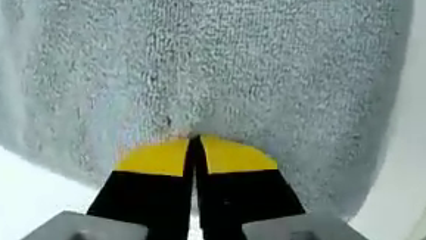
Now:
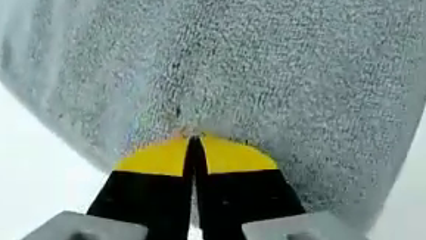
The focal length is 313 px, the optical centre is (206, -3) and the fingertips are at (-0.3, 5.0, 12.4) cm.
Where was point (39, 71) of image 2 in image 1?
[0, 106]
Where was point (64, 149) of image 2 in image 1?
[60, 180]
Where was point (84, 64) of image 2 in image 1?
[48, 91]
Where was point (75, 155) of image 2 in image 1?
[76, 184]
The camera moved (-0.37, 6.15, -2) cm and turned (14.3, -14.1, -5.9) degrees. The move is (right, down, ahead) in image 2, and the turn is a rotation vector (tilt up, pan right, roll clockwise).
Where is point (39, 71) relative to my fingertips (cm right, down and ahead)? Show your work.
Match in image 1: (0, 106)
Lens distortion: too large to triangulate
Depth by eye ≈ 18.0 cm
Right of the camera ≈ -11.0 cm
Down from the camera ≈ 4.9 cm
From the fingertips = (right, down, depth) − fingertips = (-11.0, 4.9, 18.0) − (-0.3, 5.0, 12.4) = (-10.7, -0.1, 5.6) cm
Between the fingers? no
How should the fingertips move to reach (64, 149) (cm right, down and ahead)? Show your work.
Match in image 1: (60, 180)
Lens distortion: too large to triangulate
Depth by eye ≈ 15.5 cm
Right of the camera ≈ -8.4 cm
Down from the camera ≈ 9.0 cm
From the fingertips = (right, down, depth) − fingertips = (-8.4, 9.0, 15.5) − (-0.3, 5.0, 12.4) = (-8.1, 4.0, 3.1) cm
Between the fingers? no
